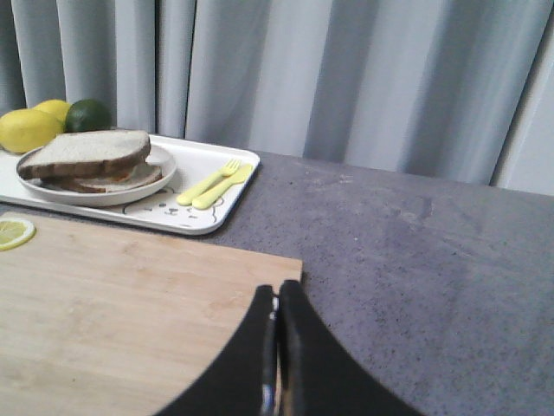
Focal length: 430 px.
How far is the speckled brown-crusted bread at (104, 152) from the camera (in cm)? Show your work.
Real size: about 14.9 cm
Endpoints: (26, 159), (149, 149)
Apparent size = sqrt((149 - 26)^2 + (159 - 149)^2) = 123 px
Distance from the camera = focal length * real size / apparent size = 430 * 14.9 / 123 = 52.1 cm
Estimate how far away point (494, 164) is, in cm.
72.5
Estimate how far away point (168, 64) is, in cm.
73.0
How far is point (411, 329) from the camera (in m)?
0.387
